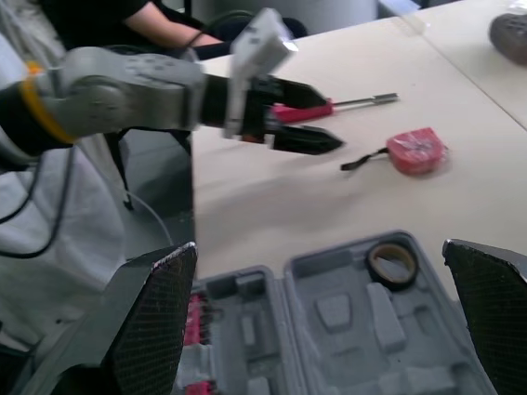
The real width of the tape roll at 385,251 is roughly 1.7 inches.
